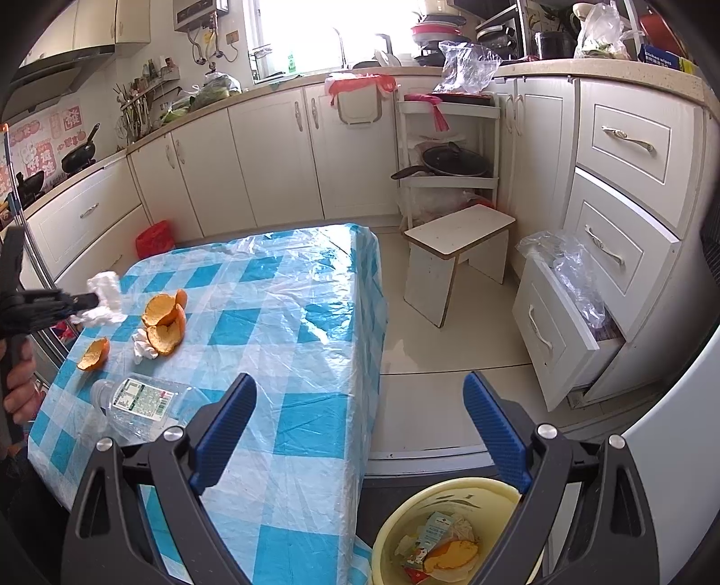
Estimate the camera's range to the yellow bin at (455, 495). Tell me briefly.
The yellow bin at (455, 495) lies at roughly 0.322 meters from the camera.

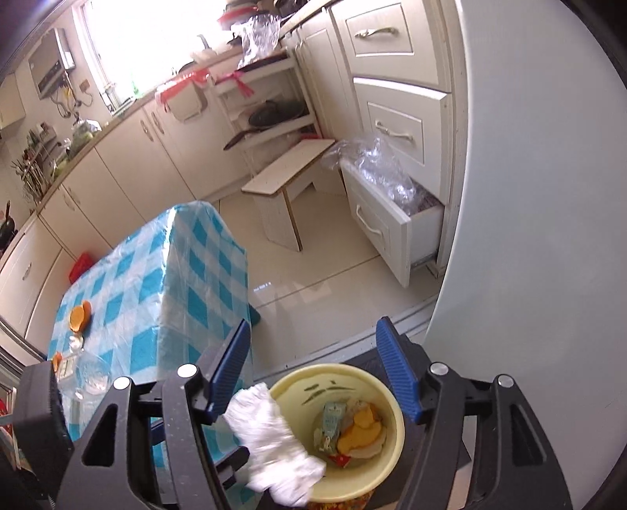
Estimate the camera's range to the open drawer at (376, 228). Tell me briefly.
The open drawer at (376, 228) lies at roughly 0.587 meters from the camera.

